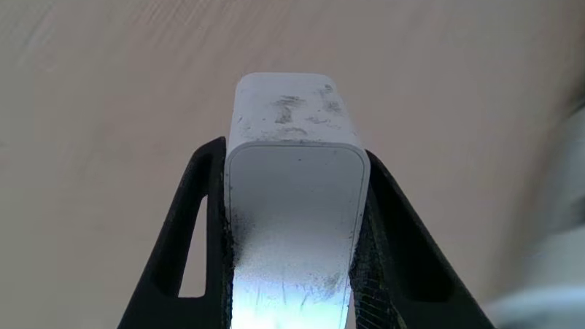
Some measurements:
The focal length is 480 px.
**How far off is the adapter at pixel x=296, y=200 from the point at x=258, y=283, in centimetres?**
2.3 cm.

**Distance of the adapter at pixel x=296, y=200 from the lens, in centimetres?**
9.7 cm.

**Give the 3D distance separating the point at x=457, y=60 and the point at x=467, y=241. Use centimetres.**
12.4 cm.

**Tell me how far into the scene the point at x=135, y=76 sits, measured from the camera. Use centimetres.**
30.4 cm.

